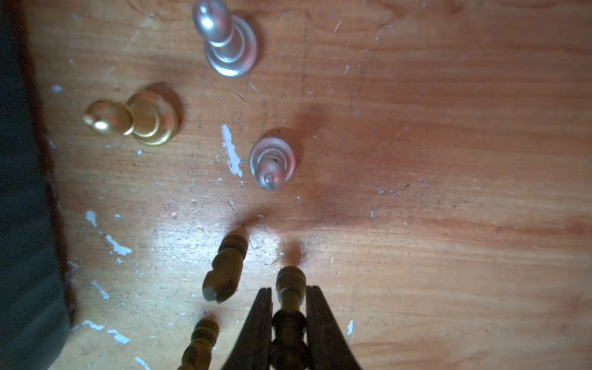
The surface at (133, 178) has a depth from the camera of 11.8 centimeters.
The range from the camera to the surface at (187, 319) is 14.2 centimeters.
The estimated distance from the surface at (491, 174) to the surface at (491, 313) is 10.2 centimeters.
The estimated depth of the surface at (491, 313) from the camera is 15.4 centimeters.
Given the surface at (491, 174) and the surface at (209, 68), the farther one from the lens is the surface at (491, 174).
